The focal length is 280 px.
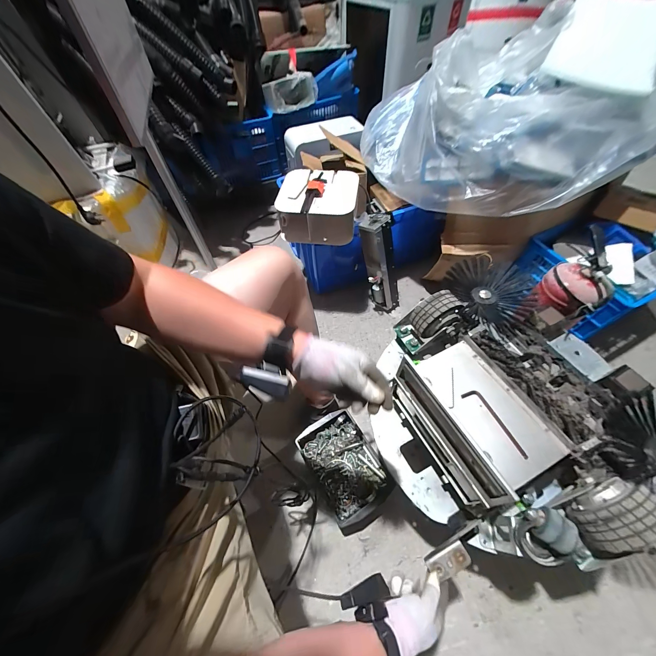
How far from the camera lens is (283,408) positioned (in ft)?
3.31

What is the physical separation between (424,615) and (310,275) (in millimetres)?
1099

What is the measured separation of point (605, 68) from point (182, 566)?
1.76 m

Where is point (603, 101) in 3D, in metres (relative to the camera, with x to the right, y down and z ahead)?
(0.732, -0.601, 0.735)

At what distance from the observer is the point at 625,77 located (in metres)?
0.99

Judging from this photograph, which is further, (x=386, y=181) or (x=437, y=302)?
(x=386, y=181)

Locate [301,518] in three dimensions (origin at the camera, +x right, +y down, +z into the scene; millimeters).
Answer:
(-70, 503, 732)

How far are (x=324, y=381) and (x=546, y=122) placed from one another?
0.92m

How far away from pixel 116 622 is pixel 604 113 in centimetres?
135.1

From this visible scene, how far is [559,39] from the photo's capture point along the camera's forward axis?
2.805 ft

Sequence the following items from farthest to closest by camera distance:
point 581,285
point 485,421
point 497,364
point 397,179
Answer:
1. point 397,179
2. point 581,285
3. point 497,364
4. point 485,421

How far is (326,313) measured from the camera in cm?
110.5

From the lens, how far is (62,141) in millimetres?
775

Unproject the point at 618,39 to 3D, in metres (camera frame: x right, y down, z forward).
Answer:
(0.950, -0.946, 0.905)

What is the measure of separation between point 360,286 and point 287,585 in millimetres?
976

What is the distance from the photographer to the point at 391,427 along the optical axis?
2.168 ft

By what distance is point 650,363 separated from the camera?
3.051 feet

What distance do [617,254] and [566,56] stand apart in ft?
2.19

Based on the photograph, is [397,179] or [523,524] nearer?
[523,524]

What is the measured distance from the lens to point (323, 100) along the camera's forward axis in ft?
4.59

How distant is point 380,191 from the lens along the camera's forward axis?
1.10 meters

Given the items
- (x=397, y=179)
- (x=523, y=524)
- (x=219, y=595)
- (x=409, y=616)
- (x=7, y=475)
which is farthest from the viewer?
(x=397, y=179)

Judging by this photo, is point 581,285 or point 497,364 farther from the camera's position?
point 581,285
